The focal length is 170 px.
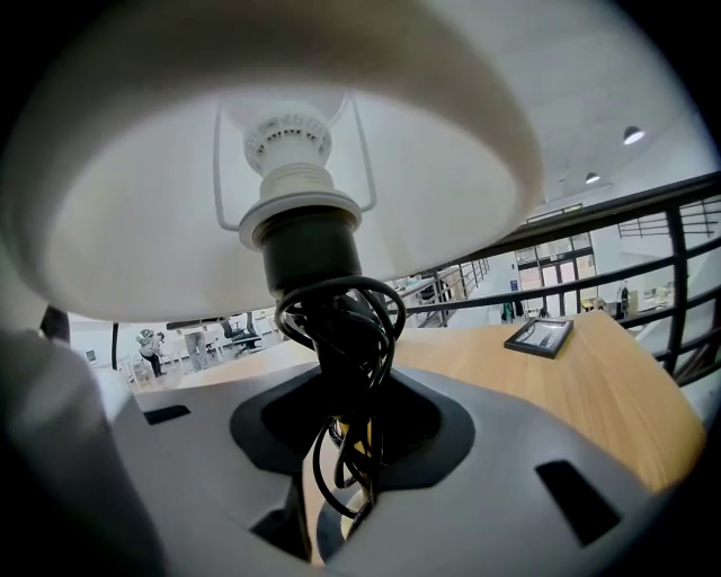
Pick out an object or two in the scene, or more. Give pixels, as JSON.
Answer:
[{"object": "shade", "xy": [169, 169]}]

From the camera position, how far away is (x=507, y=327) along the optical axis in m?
0.392

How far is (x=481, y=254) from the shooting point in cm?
52.9
